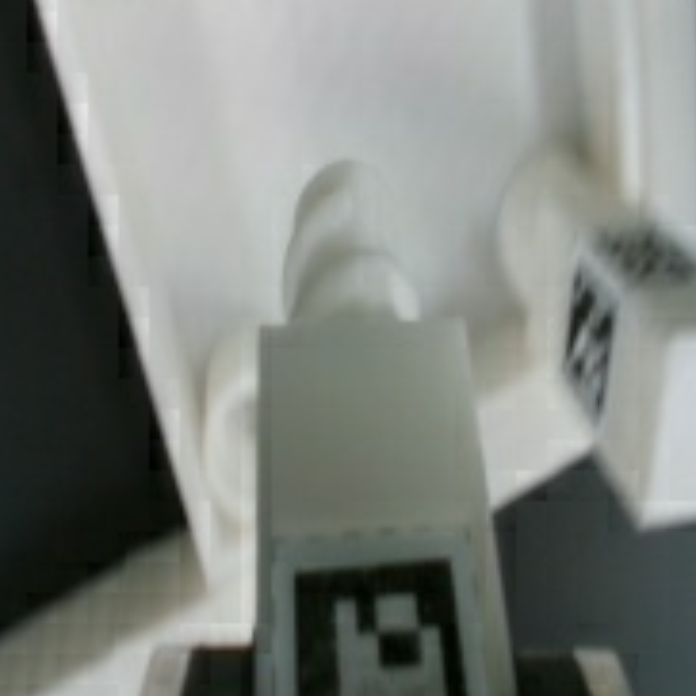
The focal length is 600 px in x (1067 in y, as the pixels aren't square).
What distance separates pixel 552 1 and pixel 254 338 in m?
0.12

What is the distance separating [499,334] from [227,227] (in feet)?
0.34

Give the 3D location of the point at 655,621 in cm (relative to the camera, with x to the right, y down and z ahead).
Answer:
(15.2, 7.6, 30.1)

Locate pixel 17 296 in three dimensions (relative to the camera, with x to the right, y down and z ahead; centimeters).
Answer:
(-11.1, -1.0, 20.3)

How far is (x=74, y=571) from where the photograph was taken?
232 millimetres

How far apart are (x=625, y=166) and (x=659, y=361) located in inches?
2.78

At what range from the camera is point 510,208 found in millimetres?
220

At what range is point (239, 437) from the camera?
218mm

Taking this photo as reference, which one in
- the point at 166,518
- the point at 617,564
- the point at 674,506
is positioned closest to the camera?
the point at 674,506

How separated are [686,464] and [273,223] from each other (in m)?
0.13

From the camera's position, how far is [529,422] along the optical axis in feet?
0.72

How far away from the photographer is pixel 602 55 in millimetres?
203

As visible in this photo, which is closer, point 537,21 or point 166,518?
point 537,21

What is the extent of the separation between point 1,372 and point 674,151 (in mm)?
232

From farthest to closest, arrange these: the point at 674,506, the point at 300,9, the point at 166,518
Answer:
the point at 166,518 → the point at 300,9 → the point at 674,506

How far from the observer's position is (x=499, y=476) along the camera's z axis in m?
0.22

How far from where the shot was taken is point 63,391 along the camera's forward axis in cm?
21.4

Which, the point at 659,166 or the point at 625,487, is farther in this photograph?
the point at 659,166

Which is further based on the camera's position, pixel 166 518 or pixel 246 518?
pixel 166 518

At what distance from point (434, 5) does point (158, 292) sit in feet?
0.35

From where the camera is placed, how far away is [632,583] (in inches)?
11.45

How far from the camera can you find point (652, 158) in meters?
0.20

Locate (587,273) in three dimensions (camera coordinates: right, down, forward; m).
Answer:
(0.068, -0.012, 0.174)
